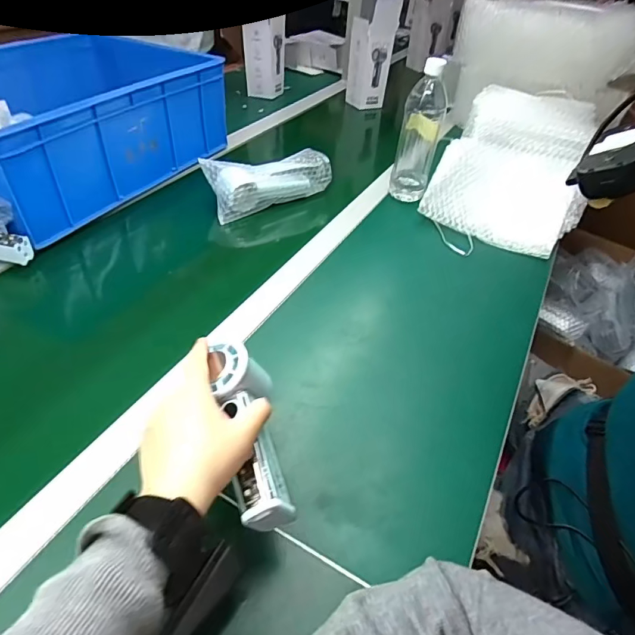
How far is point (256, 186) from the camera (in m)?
0.733
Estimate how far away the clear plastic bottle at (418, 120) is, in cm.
77.3
